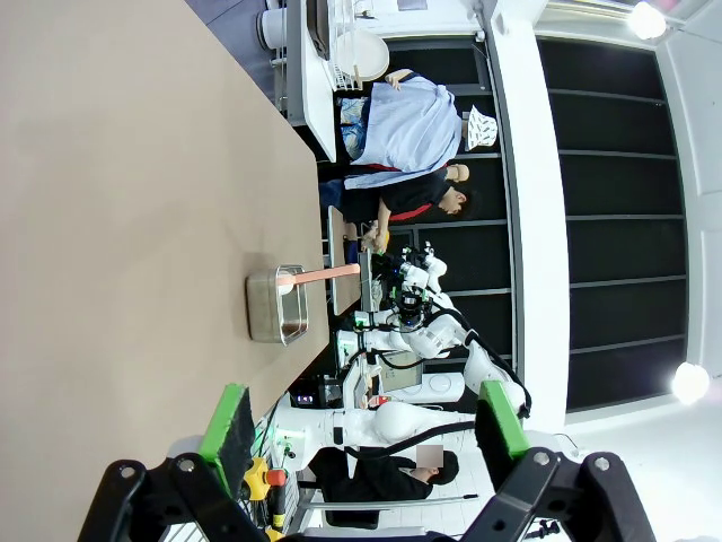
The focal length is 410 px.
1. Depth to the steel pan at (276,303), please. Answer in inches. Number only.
23.6
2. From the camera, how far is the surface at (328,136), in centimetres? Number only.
163.4
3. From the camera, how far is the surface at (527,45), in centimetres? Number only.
412.3
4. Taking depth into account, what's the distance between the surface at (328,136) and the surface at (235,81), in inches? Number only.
42.3
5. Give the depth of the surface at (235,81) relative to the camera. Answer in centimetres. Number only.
59.5
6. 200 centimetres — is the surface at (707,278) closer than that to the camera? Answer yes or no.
No
